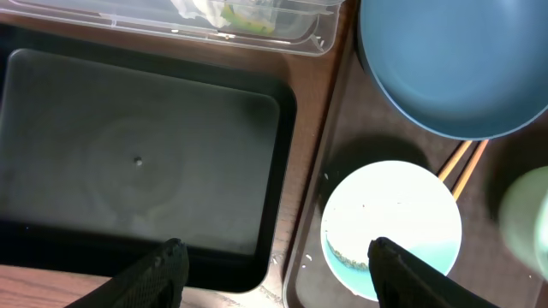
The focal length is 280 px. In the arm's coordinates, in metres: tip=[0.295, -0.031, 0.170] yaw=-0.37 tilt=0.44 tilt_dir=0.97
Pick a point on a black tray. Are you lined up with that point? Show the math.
Black tray: at (80, 227)
Going straight down, the gripper lands at: (254, 183)
Gap right in the image ≈ -0.166 m
Gap up in the image ≈ -0.043 m
Image right, in the arm's axes = (cos(yaw), sin(yaw)) = (cos(-0.37), sin(-0.37)) = (0.932, -0.362)
Image up, in the arm's axes = (-sin(yaw), cos(yaw)) = (0.362, 0.932)
Move = gap right × image right + gap up × image up = -0.166 × (0.932, -0.362) + (-0.043) × (0.362, 0.932) = (-0.170, 0.020) m
New position = tip + move = (0.295, -0.031) + (-0.170, 0.020) = (0.125, -0.011) m
Length of the move = √((-0.170)² + 0.020²) = 0.171 m
Lined up (within 0.02 m)? 0.171 ≥ 0.02, so no
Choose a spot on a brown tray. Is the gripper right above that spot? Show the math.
Brown tray: at (370, 133)
Going straight down, the gripper lands at: (254, 183)
Gap right in the image ≈ 0.117 m
Gap up in the image ≈ 0.052 m
Image right, in the arm's axes = (cos(yaw), sin(yaw)) = (cos(-0.37), sin(-0.37)) = (0.932, -0.362)
Image up, in the arm's axes = (-sin(yaw), cos(yaw)) = (0.362, 0.932)
Move = gap right × image right + gap up × image up = 0.117 × (0.932, -0.362) + 0.052 × (0.362, 0.932) = (0.128, 0.006) m
New position = tip + move = (0.295, -0.031) + (0.128, 0.006) = (0.423, -0.025) m
Length of the move = √(0.128² + 0.006²) = 0.128 m
Lined up (within 0.02 m)? 0.128 ≥ 0.02, so no
